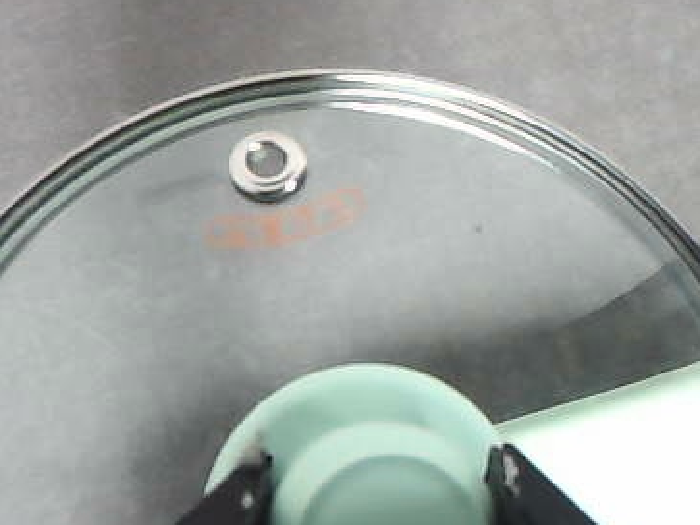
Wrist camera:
* **the spot at (137, 248) depth:** 38.4 cm
* **the spot at (565, 344) camera distance:** 39.1 cm
* **distance camera to the spot at (323, 356):** 38.2 cm
